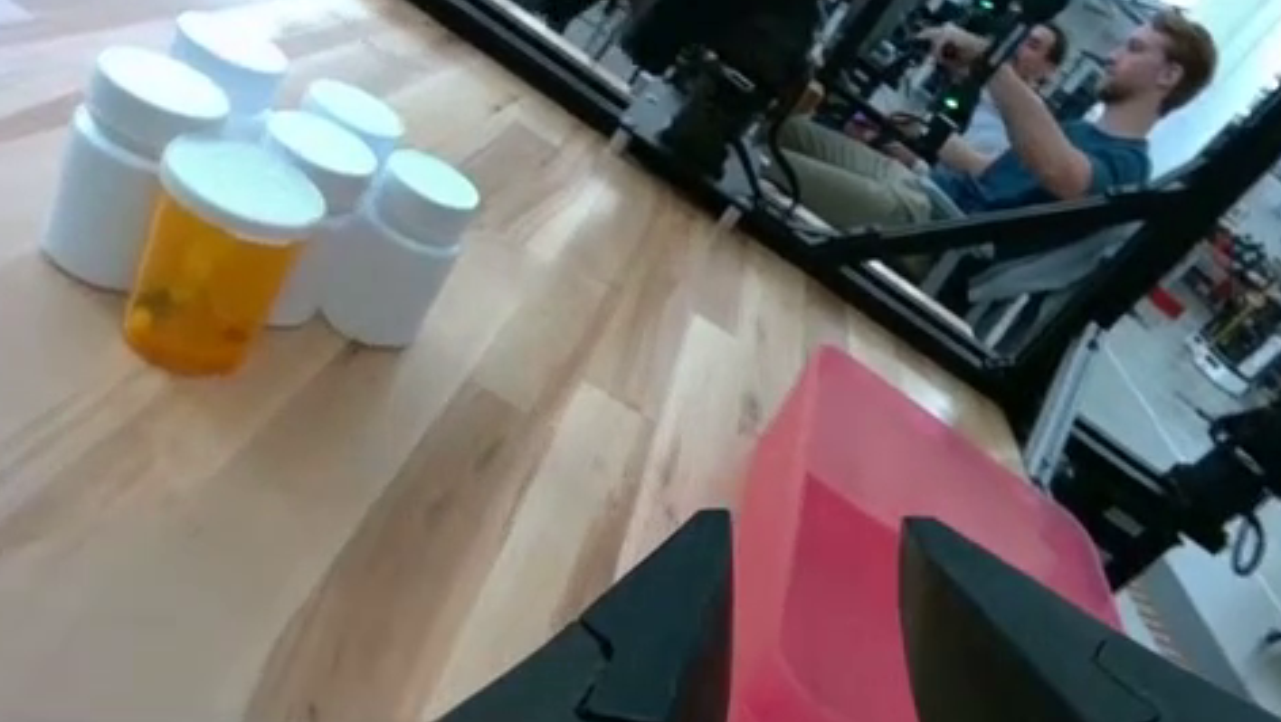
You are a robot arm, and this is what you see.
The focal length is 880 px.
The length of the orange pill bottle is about 7.6 cm.
